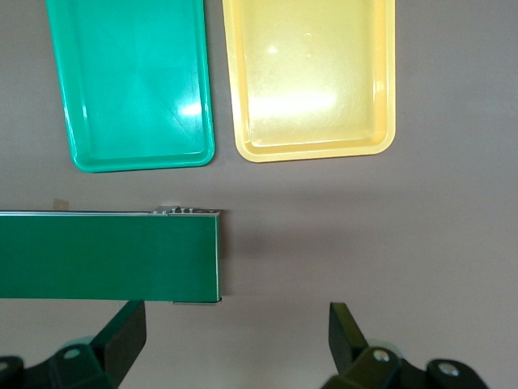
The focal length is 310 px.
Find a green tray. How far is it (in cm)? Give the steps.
Location: (132, 56)
Opposite edges: (61, 88), (208, 76)
Apparent size = sqrt((208 - 61)**2 + (88 - 76)**2) = 147 px
Actual size ~ 25.2 cm
Depth = focal length * actual size / apparent size = 310 * 25.2 / 147 = 53.1 cm
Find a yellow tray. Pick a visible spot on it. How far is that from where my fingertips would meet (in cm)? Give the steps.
Where the fingertips would meet: at (240, 309), depth ~ 16.4 cm
Yellow tray: at (312, 66), depth ~ 52.4 cm
Forward = object depth - fingertip depth = 52.4 - 16.4 = 36.0 cm
Right of the fingertips ~ 9.6 cm
Down from the fingertips ~ -27.6 cm
Straight-line distance = sqrt(forward**2 + right**2 + down**2) = sqrt(36.0**2 + 9.6**2 + (-27.6)**2) = 46.4 cm
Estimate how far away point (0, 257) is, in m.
0.526
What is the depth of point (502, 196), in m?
0.548
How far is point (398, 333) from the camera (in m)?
0.598
